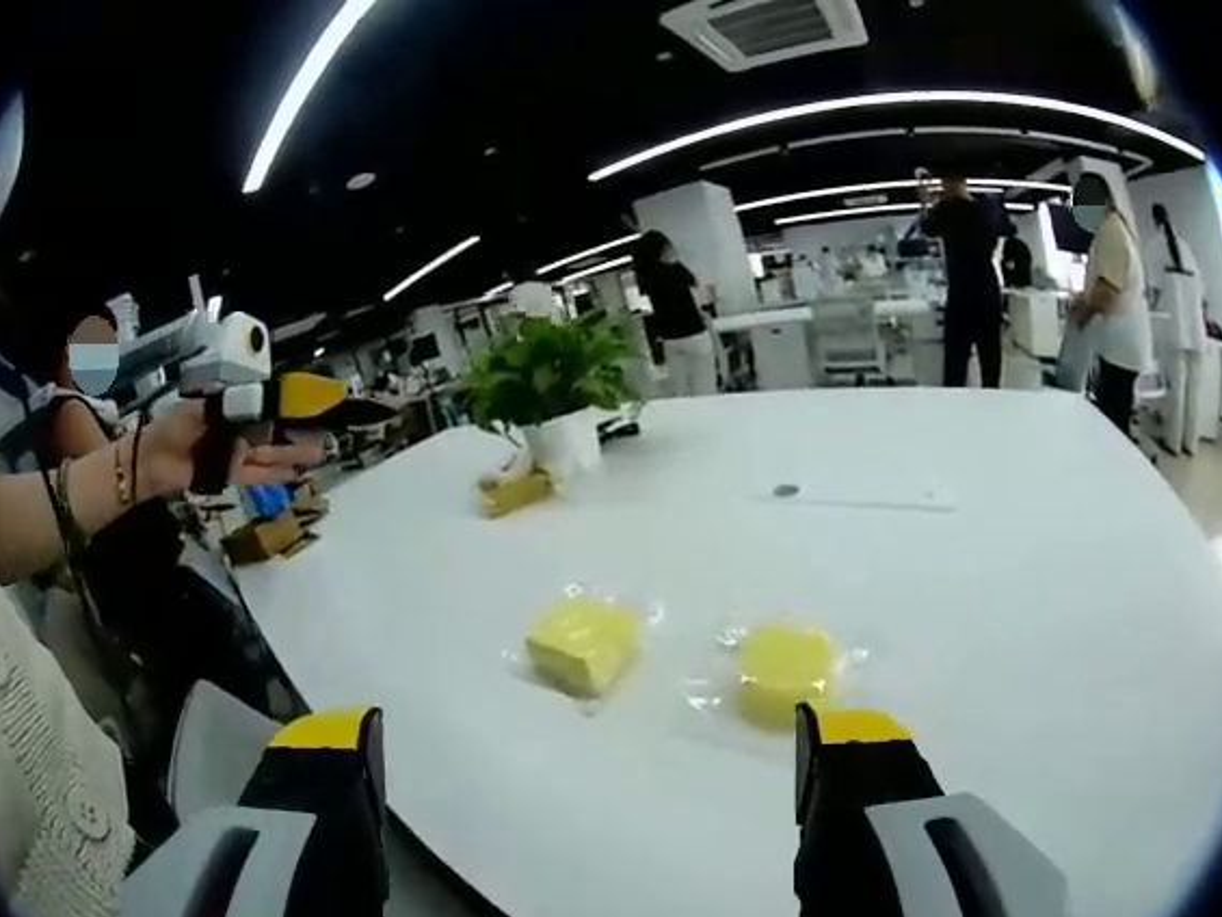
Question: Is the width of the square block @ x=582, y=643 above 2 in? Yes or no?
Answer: yes

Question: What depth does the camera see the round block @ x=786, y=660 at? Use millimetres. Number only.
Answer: 302

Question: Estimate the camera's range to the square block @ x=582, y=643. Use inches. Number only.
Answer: 15.4

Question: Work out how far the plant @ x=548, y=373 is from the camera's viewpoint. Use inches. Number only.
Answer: 28.9

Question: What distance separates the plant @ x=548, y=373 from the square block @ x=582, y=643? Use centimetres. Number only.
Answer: 49.3

